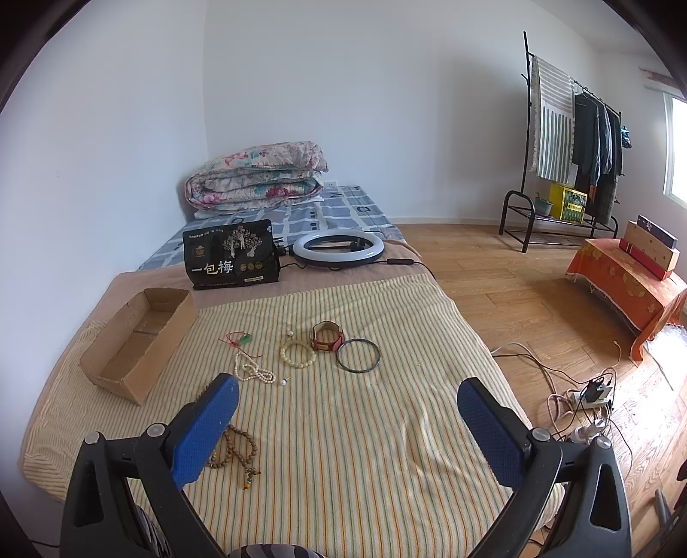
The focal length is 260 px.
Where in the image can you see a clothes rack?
(527, 128)

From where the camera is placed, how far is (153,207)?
0.884 m

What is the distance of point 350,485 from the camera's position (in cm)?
24.4

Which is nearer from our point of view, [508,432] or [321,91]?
[508,432]

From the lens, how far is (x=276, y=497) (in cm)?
22.9

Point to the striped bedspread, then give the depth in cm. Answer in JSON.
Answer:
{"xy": [344, 429], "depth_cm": 30.7}

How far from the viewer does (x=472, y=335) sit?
448 millimetres

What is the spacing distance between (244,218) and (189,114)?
83.5 cm

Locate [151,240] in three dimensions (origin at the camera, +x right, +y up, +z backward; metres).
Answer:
(-0.829, 0.251, -0.888)

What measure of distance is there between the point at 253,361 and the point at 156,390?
187mm

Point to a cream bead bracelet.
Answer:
(297, 354)

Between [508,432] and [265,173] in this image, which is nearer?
[508,432]

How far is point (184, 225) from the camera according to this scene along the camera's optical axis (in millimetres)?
1199

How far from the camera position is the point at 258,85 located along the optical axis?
1.212 m

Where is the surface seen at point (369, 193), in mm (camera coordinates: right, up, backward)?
(173, 740, -1758)

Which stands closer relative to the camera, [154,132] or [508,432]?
[508,432]

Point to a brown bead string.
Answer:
(234, 449)

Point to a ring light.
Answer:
[339, 248]

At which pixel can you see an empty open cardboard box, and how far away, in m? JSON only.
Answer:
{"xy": [138, 339], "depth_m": 0.430}

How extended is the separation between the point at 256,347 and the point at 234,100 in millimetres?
1694

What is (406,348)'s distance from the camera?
1.389ft

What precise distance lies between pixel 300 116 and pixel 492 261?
1.507m

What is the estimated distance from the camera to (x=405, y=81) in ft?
4.247
